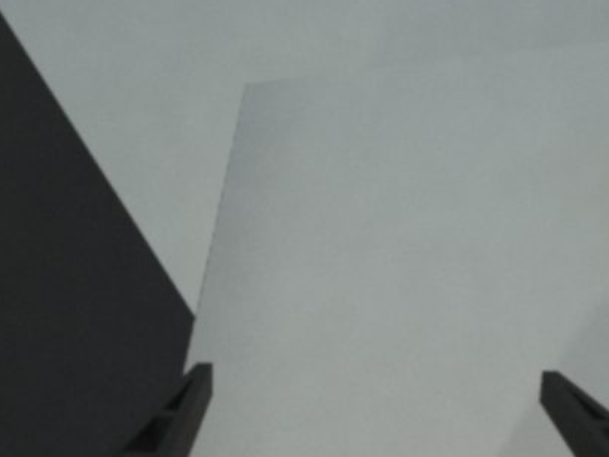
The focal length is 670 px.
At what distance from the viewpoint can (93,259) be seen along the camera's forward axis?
0.691 metres

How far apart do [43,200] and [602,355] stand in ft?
1.580

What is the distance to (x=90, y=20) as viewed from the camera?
212.3 centimetres

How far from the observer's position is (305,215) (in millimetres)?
484

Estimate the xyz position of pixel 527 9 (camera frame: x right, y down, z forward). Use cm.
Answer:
(56.4, -55.2, 169.2)

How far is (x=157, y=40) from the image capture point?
6.445 ft

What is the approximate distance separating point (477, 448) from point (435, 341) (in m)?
0.069

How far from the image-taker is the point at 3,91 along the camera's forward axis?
574mm

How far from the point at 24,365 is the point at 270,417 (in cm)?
28.2

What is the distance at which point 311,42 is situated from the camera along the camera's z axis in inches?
70.81

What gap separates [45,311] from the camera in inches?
23.85

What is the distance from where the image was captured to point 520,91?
51.8 centimetres

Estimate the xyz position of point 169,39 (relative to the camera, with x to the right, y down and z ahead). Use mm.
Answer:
(-388, -542, 1956)

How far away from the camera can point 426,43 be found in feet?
5.546

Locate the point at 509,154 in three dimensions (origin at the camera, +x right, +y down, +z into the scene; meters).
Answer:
(0.147, -0.053, 0.479)
